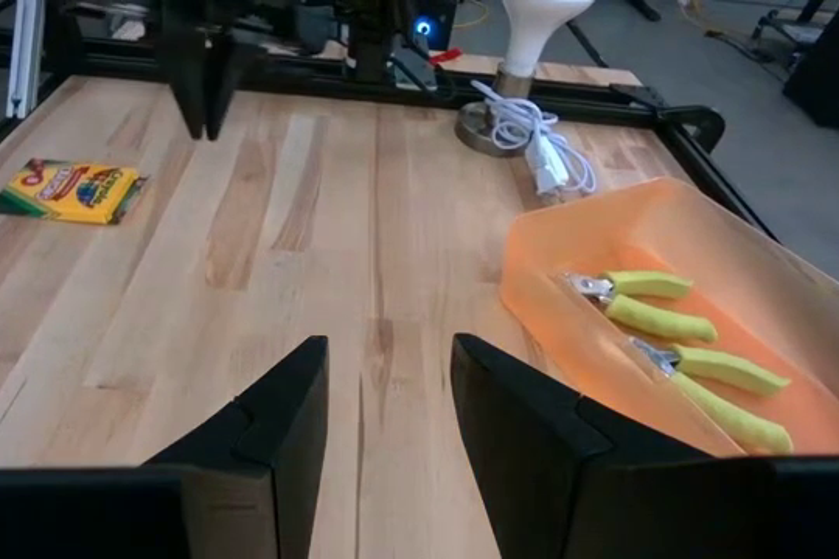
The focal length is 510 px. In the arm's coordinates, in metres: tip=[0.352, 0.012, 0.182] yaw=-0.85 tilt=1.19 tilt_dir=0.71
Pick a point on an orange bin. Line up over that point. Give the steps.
Orange bin: pixel (650, 225)
Spot straight below the gripper: below the image
Error right in the image ~ 0.255 m
Error up in the image ~ 0.283 m
Image right, in the arm's axes = (cos(yaw), sin(yaw)) = (cos(-0.85), sin(-0.85)) = (0.660, -0.751)
Image up, in the arm's axes = (-sin(yaw), cos(yaw)) = (0.751, 0.660)
Move = error right * image right + error up * image up = 0.255 * (0.660, -0.751) + 0.283 * (0.751, 0.660) = (0.381, -0.005) m
Target = tip + move = (0.352, 0.012) + (0.381, -0.005) = (0.733, 0.007) m
Distance to move = sqrt(0.381**2 + (-0.005)**2) = 0.381 m
Lined up before the move (within 0.02 m)? 0.381 >= 0.02, so no
